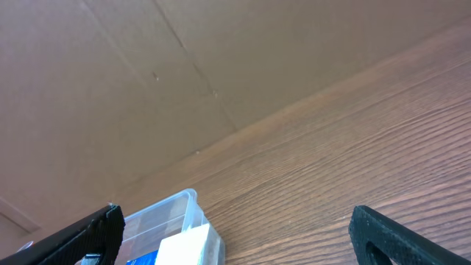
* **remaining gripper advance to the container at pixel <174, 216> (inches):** 7.4
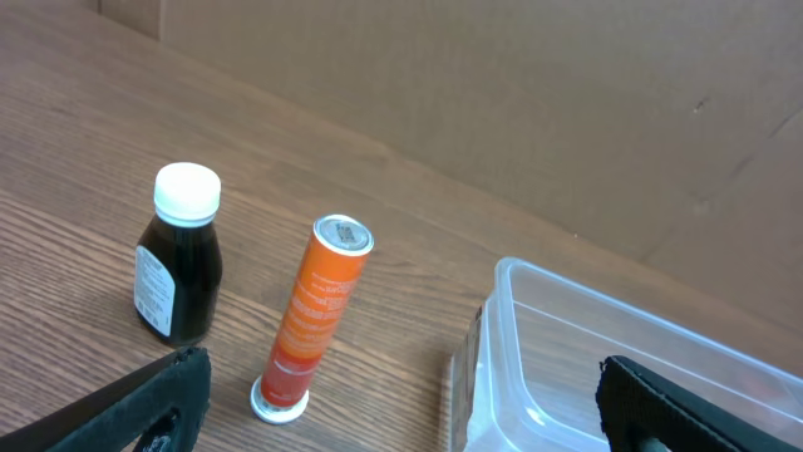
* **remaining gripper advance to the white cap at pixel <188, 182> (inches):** 4.8
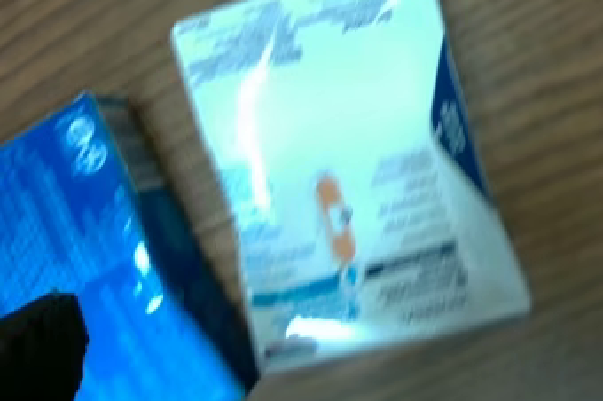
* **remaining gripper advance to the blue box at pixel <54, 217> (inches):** 3.3
